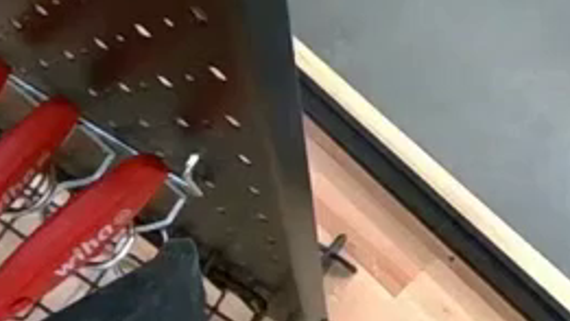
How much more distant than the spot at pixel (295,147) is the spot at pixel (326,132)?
33.4 cm
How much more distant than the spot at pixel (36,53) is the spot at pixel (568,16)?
126.2 cm
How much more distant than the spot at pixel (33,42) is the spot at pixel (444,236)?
26.2 cm
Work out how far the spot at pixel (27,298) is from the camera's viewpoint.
24.6 cm
